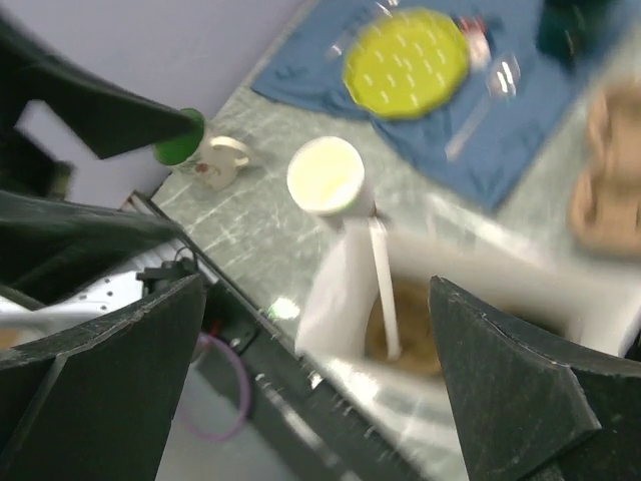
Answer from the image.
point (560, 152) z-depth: 53.3 cm
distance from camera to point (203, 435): 58.4 cm
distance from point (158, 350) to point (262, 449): 51.3 cm
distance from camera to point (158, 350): 11.2 cm
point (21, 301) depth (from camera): 19.4 cm
